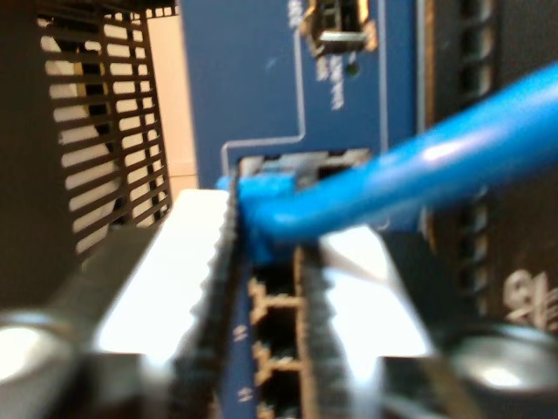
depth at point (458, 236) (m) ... 0.095
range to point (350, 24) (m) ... 0.098
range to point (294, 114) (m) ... 0.104
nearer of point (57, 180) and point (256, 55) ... point (256, 55)
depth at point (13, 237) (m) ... 0.291
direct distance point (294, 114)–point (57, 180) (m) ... 0.268
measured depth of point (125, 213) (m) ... 0.420
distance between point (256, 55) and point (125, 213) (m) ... 0.341
